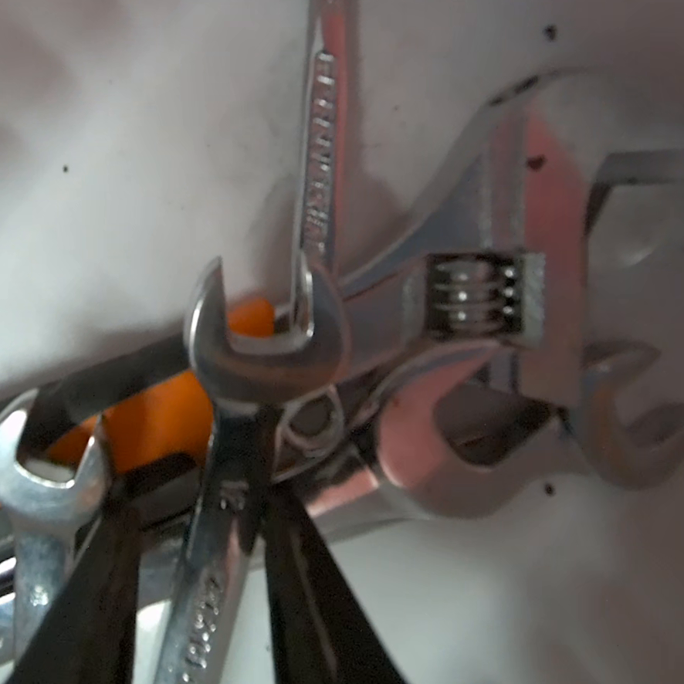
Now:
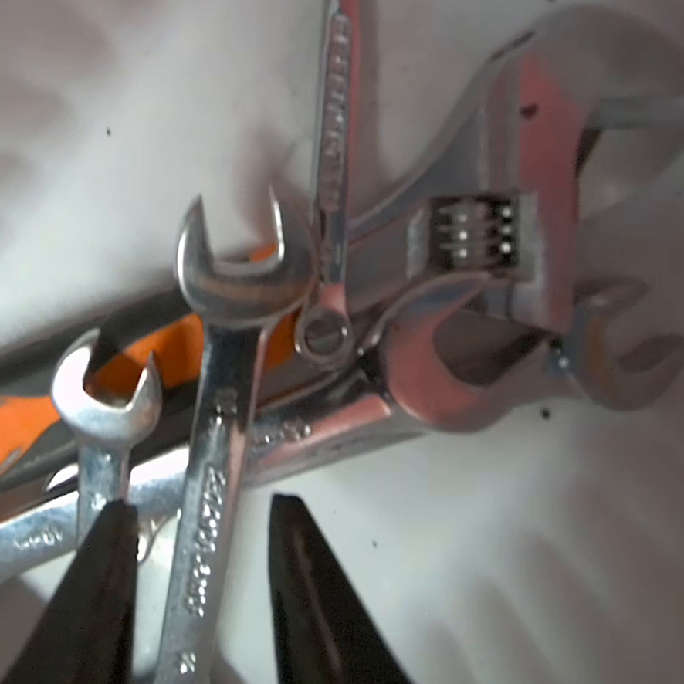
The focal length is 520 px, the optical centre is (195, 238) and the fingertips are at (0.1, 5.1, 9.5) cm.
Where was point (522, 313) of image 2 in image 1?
[527, 386]
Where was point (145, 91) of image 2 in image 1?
[108, 124]
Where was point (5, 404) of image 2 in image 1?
out of view
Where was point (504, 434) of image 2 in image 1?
[505, 515]
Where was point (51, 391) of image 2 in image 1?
out of view
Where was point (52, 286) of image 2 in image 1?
out of view
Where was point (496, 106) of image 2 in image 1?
[499, 157]
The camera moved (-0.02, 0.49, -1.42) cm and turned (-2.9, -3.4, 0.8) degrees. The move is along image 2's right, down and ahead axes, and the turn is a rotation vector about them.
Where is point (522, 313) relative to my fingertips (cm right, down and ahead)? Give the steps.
Match in image 1: (527, 386)
Lens distortion: small
Without the rotation = (527, 386) rotated by (2.9, 3.4, -0.8) degrees = (569, 358)
Parallax in x = 569 - 522 = 47 px
Pixels from centre = 569 - 195 = 374 px
Depth = (focal length * move right - pixels from centre * move ahead) / parallax = (520 * (-0.02) - 374 * (-1.42)) / 47 = (-10.4 - (-531.08)) / 47 = 520.68 / 47 = 11.1 cm
Right of the camera = (x - centre x) * depth / focal length = (522 - 195) * 11.1 / 520 = 7.0 cm
Down from the camera = (y - centre y) * depth / focal length = (313 - 238) * 11.1 / 520 = 1.6 cm
Offset = (right, down, depth) - fingertips = (7.0, 1.6, 11.1) - (0.1, 5.1, 9.5) = (6.9, -3.5, 1.6) cm
Between the fingers? no
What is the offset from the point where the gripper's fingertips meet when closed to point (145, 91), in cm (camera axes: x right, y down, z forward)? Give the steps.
Match in image 1: (108, 124)
Lens distortion: small
Without the rotation = (108, 124) rotated by (2.9, 3.4, -0.8) degrees = (137, 98)
Parallax in x = 137 - 145 = -8 px, too small to triangulate
Depth: about 12.0 cm
Right of the camera: about -1.2 cm
Down from the camera: about -3.2 cm
Offset = (right, down, depth) - fingertips = (-1.2, -3.2, 12.0) - (0.1, 5.1, 9.5) = (-1.3, -8.3, 2.5) cm
Between the fingers? no
